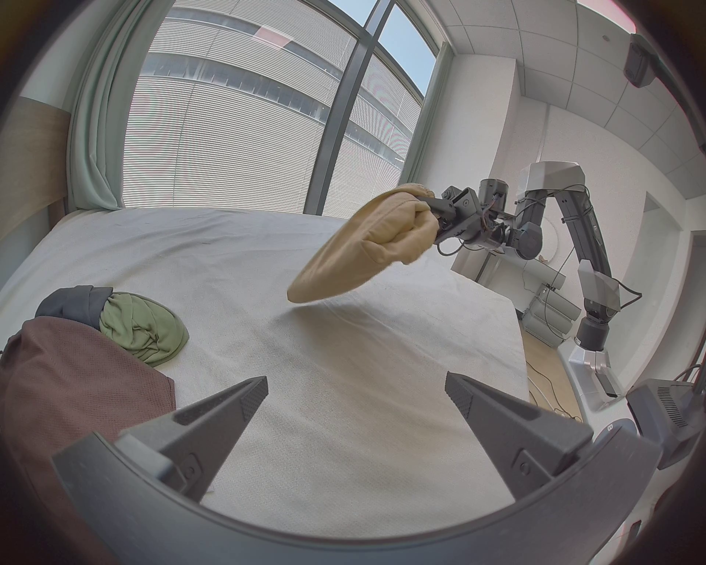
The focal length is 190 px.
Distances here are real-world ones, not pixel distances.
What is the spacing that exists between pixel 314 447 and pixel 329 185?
158.2 centimetres

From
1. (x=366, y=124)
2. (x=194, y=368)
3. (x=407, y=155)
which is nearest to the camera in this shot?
(x=194, y=368)

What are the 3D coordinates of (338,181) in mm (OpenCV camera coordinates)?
(-124, -858, 1488)

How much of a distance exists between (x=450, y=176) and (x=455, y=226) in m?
1.970

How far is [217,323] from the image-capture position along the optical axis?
0.829 ft

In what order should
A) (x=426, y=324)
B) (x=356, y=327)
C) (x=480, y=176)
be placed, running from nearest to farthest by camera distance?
(x=356, y=327), (x=426, y=324), (x=480, y=176)

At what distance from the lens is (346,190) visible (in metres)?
1.595

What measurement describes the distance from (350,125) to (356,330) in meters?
1.626

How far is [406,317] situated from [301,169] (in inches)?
54.56

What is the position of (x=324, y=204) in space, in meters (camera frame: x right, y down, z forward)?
(-0.232, -0.634, 1.463)

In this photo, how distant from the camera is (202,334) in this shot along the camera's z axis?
0.224m

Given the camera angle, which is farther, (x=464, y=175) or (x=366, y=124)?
(x=464, y=175)

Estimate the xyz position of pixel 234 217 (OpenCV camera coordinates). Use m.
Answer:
(-0.558, -0.307, 0.781)

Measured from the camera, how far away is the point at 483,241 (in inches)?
11.88

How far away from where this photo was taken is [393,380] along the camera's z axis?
26.8 centimetres

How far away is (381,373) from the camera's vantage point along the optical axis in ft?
0.905

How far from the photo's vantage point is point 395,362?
303 mm

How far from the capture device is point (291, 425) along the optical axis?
0.169 meters

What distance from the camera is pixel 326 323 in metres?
0.341

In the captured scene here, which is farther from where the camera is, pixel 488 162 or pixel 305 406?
pixel 488 162

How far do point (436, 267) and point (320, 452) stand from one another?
1.009 meters

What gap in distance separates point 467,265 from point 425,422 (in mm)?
2551

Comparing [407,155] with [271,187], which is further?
[407,155]
